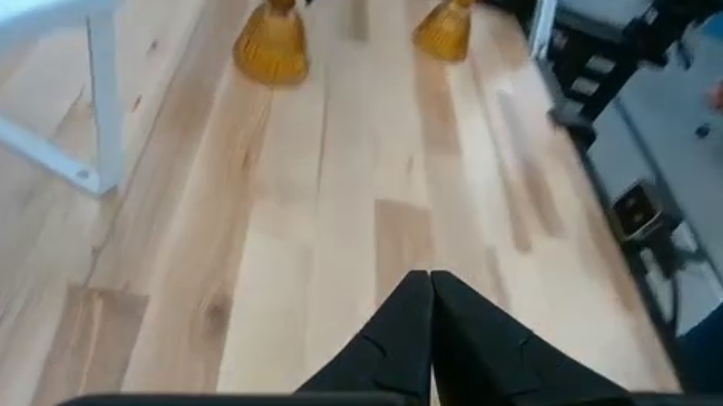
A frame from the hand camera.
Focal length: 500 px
> Check if the spot at pixel (x=575, y=241) is closer to camera than the spot at pixel (x=689, y=186).
Yep.
> Check if the spot at pixel (x=569, y=352) is closer to camera than the spot at pixel (x=118, y=357).
Nope.
> Check if the spot at pixel (x=635, y=241) is closer to camera than the spot at pixel (x=297, y=224).
Nope.
> Tell me if the spot at pixel (x=317, y=297) is nearer to the camera than 200 mm.
Nope.
> Find the real distance, not the image one, between the spot at pixel (x=297, y=224) and the spot at pixel (x=569, y=352). Answer in millimeters. A rough figure will do.
214 mm.
